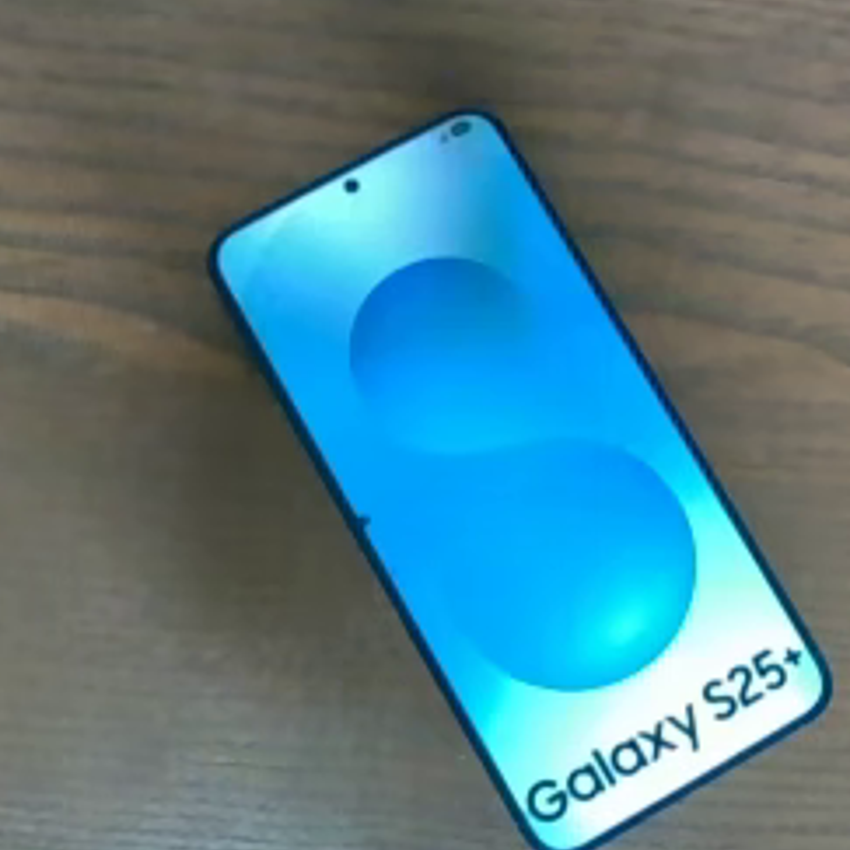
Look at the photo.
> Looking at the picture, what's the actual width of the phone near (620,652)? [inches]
Approx. 3 inches
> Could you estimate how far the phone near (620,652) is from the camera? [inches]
Approx. 10 inches
